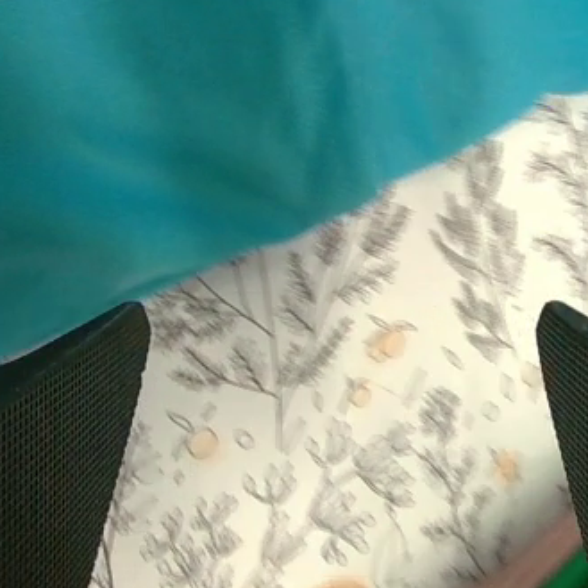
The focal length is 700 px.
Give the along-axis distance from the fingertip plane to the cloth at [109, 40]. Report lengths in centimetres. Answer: Roughly 5.8 cm
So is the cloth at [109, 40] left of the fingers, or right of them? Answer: Left
